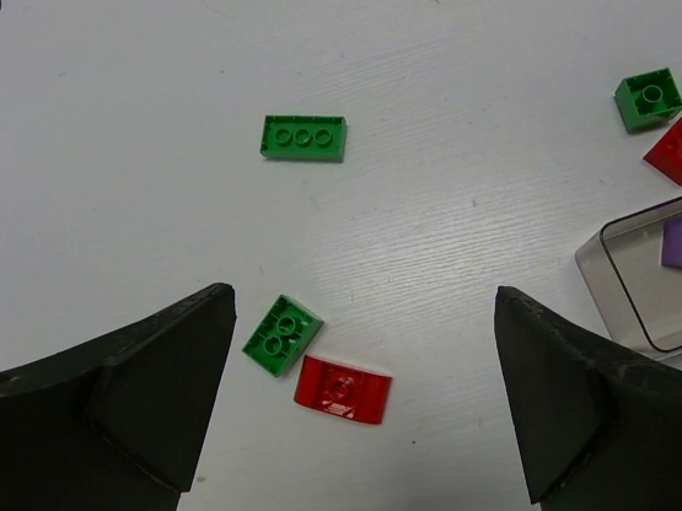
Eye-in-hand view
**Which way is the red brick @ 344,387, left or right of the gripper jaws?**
left

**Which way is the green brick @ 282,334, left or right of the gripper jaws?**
left

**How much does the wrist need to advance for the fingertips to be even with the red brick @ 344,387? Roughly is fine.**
2 in

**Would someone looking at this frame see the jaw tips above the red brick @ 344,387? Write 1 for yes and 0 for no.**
1

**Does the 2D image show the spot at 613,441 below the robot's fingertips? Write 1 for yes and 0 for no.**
1

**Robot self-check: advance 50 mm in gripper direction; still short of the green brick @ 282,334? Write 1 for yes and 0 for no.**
1

